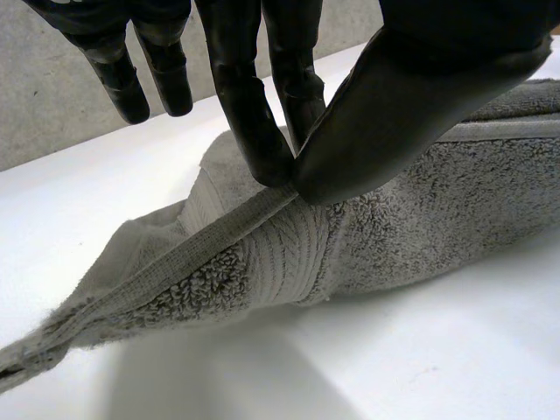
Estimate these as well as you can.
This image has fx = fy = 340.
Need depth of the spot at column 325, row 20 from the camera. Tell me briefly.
Around 845 mm.
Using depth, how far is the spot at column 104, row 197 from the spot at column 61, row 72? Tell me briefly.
Looks like 321 mm.
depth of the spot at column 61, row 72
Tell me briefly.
581 mm.
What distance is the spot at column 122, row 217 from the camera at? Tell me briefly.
Its depth is about 363 mm.
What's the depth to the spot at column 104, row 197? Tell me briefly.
It's about 413 mm away.
